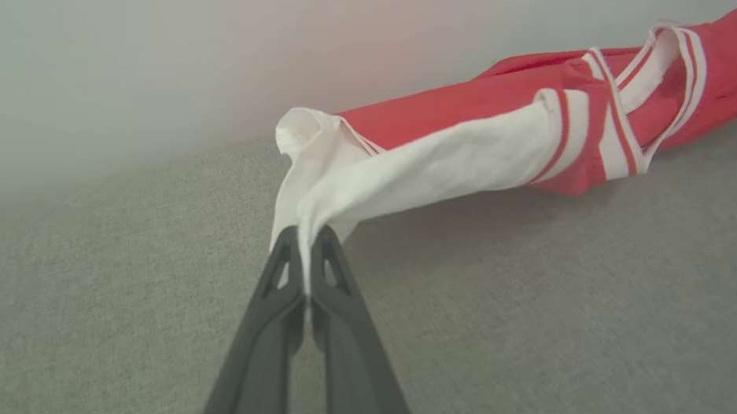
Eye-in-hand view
far object point x=6, y=25 vs point x=29, y=146:
point x=29, y=146
the pale wall at x=59, y=55 observed depth:
34.3cm
point x=682, y=129 depth from viewpoint:
25.2cm
distance the pale wall at x=59, y=55 to point x=215, y=42:
15.4cm
point x=105, y=38 z-depth:
35.2cm
sensor-to-point x=557, y=371 distance:
16.9cm
point x=682, y=129 to point x=557, y=371 straight line:
18.4cm
